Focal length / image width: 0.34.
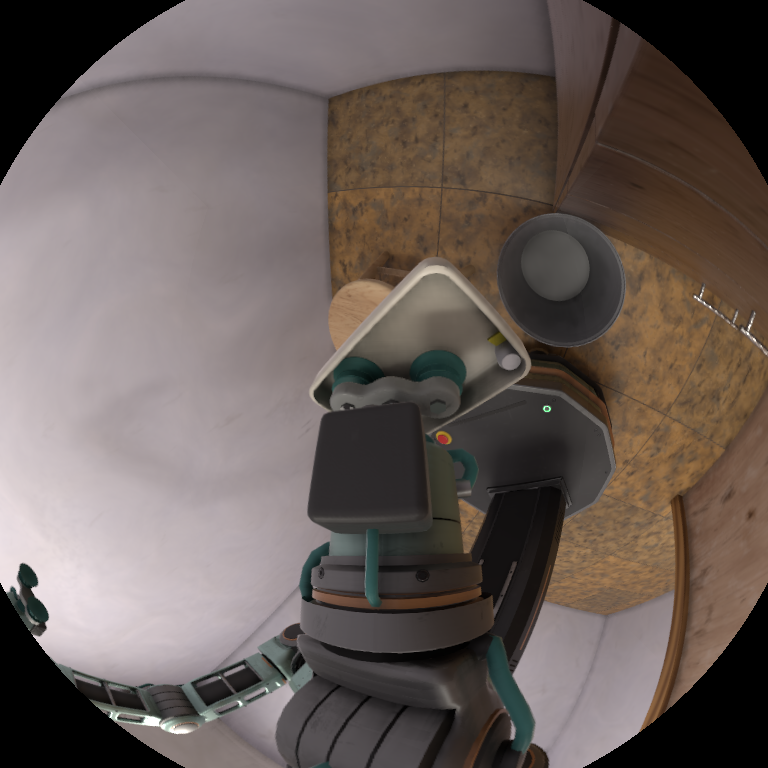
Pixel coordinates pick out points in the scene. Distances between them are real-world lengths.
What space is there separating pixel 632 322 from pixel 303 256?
1046 millimetres

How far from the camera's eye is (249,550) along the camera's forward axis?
1028mm

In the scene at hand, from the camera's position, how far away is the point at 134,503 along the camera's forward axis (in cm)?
47.6

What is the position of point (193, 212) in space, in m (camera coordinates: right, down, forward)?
(-0.475, -0.428, 0.425)

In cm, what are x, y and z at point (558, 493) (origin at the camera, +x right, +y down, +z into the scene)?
(45.8, 28.7, 53.5)

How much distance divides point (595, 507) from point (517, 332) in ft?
2.874

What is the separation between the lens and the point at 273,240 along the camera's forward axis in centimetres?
67.5

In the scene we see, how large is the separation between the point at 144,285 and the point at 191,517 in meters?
0.799

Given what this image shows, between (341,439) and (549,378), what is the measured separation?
599 millimetres

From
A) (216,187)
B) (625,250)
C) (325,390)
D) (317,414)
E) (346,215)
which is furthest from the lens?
(317,414)

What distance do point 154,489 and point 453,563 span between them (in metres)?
0.926

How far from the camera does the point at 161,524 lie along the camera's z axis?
572 mm

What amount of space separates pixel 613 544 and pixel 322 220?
2.010m

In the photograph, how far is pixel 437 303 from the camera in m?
0.120

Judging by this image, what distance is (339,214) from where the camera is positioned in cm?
78.4

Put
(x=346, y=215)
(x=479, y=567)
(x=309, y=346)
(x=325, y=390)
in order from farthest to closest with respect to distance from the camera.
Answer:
(x=309, y=346)
(x=346, y=215)
(x=325, y=390)
(x=479, y=567)

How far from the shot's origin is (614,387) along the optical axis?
56.7cm

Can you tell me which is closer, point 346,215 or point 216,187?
point 216,187

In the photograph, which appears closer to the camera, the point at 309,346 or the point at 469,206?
the point at 469,206

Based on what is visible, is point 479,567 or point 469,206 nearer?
point 479,567

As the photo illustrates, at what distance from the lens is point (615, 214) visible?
153mm

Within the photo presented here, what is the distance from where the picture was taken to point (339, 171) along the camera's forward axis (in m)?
0.683

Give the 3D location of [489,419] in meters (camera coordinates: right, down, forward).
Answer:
(0.257, 0.086, 0.595)
